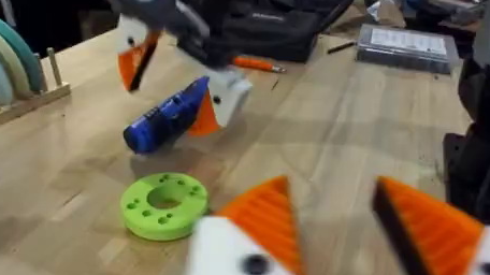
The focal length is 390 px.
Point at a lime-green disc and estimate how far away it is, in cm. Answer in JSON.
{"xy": [163, 202], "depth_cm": 41.6}
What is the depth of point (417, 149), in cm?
53.9
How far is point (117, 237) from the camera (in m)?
0.377
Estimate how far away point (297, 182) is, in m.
0.465
